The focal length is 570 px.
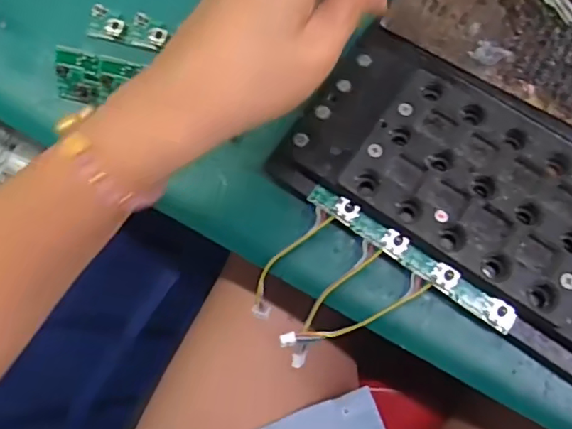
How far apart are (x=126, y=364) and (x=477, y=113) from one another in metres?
0.649

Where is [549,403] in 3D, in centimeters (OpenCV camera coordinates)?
(13.2, 9.5, 27.8)

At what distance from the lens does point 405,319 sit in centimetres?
29.9

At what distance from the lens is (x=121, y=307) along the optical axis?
783mm

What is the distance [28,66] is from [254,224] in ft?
0.611

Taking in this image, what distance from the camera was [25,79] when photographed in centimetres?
38.6

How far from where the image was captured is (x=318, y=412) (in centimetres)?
45.9

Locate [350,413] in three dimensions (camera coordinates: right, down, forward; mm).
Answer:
(52, 155, 454)

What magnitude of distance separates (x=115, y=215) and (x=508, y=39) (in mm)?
222

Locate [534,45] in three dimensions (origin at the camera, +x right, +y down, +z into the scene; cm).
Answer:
(13.7, -9.3, 29.3)

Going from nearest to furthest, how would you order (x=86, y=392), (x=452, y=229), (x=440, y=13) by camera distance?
(x=452, y=229), (x=440, y=13), (x=86, y=392)

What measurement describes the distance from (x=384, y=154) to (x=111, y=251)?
0.547m

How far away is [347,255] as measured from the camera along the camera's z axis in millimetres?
310

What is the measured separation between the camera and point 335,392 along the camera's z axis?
483 millimetres

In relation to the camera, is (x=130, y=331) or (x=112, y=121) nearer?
(x=112, y=121)

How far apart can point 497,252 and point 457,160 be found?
5.0cm

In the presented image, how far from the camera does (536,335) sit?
0.272 meters

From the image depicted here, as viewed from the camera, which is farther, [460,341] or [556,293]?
[460,341]

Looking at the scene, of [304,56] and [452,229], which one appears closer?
[304,56]

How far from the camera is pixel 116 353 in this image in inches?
31.13

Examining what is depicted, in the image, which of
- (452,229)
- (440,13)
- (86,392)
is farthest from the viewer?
(86,392)

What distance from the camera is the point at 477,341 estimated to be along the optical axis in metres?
0.291

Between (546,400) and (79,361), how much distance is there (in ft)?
2.048
